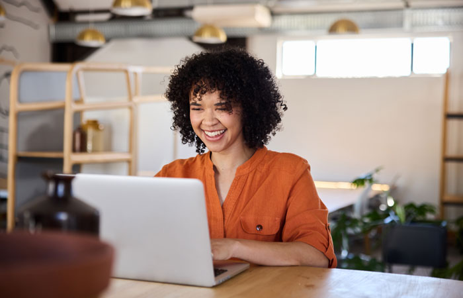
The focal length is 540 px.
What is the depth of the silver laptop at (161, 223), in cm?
116.3
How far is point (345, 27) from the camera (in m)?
5.988
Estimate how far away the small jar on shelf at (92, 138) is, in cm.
414.5
